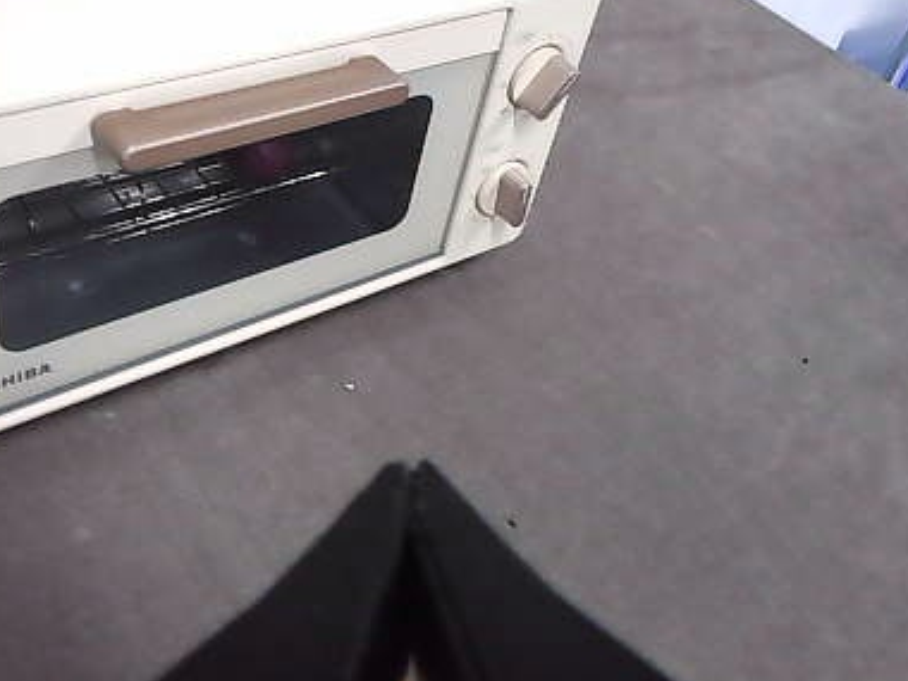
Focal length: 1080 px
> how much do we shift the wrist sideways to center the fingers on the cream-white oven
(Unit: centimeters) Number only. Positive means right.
-11.3
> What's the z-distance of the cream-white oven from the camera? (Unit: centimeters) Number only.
41.5
